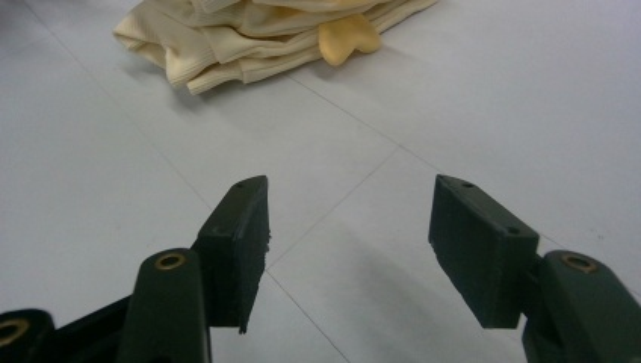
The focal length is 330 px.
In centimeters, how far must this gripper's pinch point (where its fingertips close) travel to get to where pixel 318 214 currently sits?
4.9

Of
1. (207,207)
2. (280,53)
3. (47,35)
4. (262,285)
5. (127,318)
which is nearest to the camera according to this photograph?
(127,318)

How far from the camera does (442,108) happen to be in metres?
0.186

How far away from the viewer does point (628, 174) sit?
0.150 meters

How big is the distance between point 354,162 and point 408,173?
28mm

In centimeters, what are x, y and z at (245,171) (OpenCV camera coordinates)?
(-4.1, -0.5, 18.0)

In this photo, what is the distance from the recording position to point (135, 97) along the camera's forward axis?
225mm

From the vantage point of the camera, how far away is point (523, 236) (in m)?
0.068

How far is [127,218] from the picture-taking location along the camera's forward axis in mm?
172

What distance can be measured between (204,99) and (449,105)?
0.152 metres

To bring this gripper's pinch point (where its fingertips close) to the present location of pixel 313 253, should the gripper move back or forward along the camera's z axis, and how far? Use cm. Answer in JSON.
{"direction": "forward", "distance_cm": 3.7}

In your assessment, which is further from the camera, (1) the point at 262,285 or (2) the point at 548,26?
(2) the point at 548,26

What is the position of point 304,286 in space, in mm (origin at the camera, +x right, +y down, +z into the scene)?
(-7, 45, 141)

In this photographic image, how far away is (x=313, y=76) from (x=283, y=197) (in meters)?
0.089

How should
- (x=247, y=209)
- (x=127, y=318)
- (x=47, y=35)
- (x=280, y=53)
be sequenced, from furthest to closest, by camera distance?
1. (x=47, y=35)
2. (x=280, y=53)
3. (x=247, y=209)
4. (x=127, y=318)

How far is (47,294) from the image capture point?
154 mm

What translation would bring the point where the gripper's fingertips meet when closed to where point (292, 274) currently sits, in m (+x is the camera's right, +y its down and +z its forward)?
(-0.021, 0.035, 0.032)

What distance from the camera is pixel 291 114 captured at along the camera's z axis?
19.7 centimetres

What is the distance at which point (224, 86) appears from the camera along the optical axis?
0.218 m

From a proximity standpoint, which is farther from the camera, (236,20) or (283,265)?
(236,20)

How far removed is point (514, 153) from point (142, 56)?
0.800 ft

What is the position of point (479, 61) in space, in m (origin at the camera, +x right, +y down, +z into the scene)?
(0.099, -0.074, 0.203)

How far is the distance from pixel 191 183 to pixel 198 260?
0.406 feet

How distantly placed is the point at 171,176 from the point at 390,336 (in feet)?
0.459

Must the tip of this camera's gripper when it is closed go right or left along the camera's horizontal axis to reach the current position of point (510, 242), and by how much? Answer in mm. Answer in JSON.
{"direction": "right", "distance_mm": 31}

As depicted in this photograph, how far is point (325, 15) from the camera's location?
194 mm

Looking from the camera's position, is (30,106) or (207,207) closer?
(207,207)
